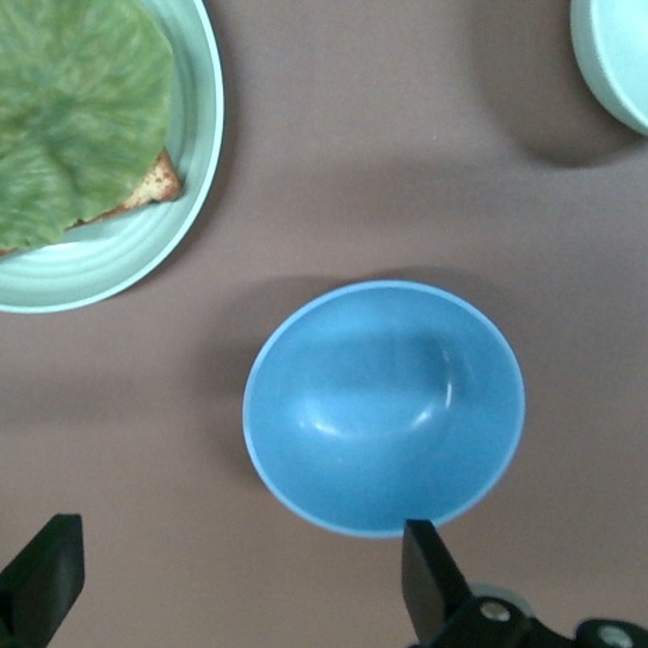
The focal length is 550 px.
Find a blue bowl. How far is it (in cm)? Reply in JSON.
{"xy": [383, 406], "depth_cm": 31.2}
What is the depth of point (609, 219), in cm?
28.6
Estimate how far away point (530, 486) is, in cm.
33.6
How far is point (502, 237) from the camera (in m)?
0.290
